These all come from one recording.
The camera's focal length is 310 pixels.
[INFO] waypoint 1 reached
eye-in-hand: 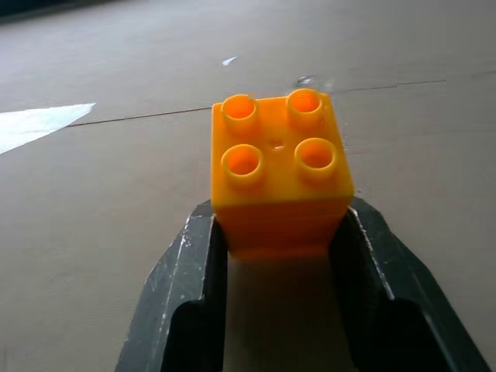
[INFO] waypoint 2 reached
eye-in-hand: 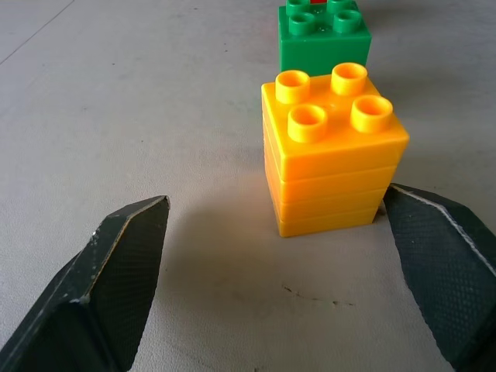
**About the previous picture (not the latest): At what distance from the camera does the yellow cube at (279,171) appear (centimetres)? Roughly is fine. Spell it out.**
Seven centimetres.

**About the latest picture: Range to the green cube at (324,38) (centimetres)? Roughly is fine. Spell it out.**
Eleven centimetres.

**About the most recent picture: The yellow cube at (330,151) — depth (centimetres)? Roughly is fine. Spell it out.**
Seven centimetres.

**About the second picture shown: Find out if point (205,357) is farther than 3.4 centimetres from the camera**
Yep.

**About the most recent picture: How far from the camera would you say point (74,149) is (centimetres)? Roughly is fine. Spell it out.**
Thirteen centimetres.

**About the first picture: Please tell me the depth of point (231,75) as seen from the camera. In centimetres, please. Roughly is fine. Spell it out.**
Twenty centimetres.

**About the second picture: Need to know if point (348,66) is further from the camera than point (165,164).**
Nope.

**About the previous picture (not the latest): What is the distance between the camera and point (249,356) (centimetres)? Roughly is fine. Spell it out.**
Seven centimetres.

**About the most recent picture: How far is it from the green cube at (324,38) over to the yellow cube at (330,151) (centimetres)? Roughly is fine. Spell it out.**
Six centimetres.

